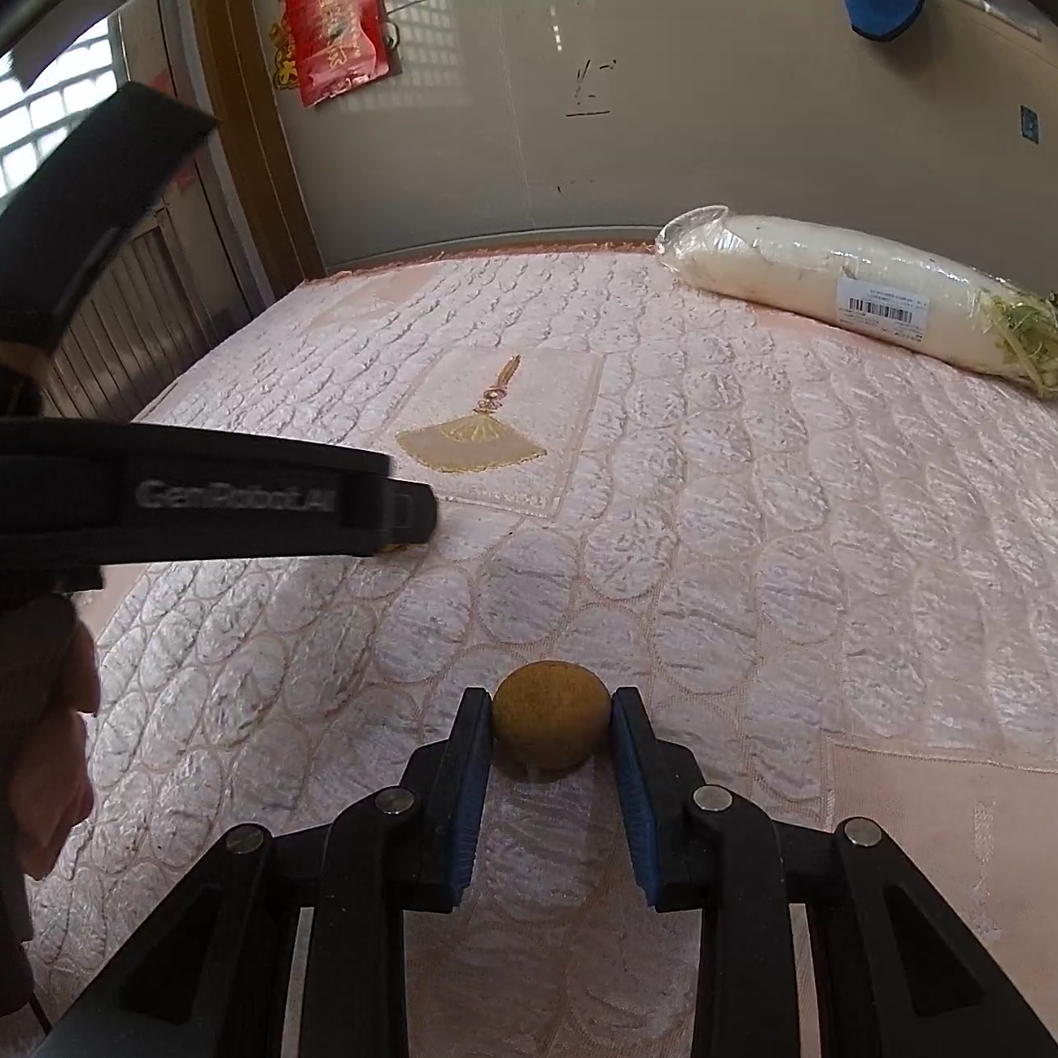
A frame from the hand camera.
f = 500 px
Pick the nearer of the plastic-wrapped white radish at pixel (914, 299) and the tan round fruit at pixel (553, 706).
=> the tan round fruit
